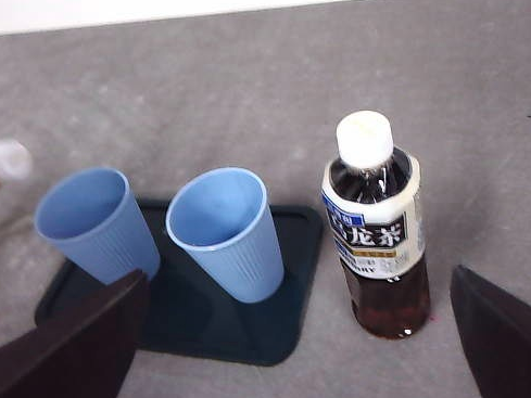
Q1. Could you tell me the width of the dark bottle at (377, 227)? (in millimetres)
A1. 56 millimetres

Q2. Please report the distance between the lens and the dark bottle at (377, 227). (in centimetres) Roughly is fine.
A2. 29 centimetres

